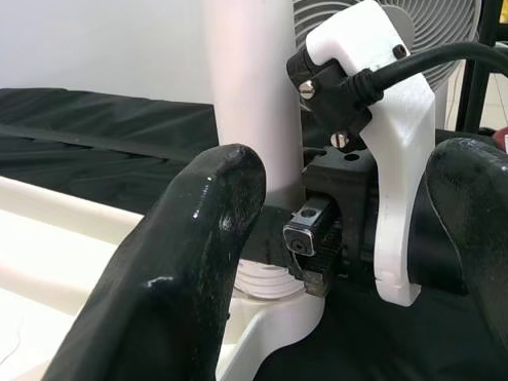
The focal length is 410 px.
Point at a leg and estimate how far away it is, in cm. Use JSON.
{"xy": [245, 21], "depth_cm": 15.8}
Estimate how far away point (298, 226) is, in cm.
14.8
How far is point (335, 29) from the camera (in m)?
0.14
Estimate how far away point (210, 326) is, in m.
0.07
